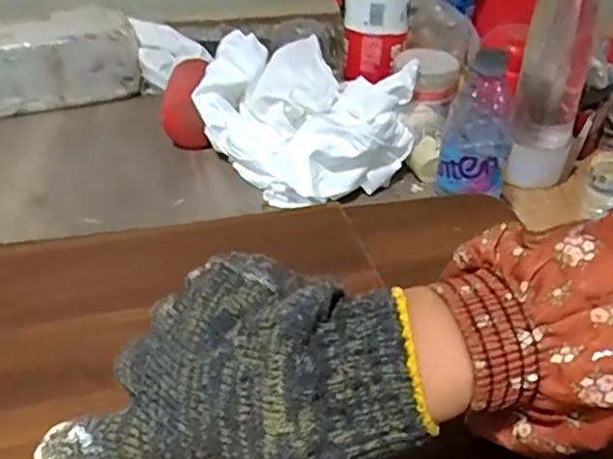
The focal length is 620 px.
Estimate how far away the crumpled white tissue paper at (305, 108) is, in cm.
75.7
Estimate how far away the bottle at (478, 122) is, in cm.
60.3
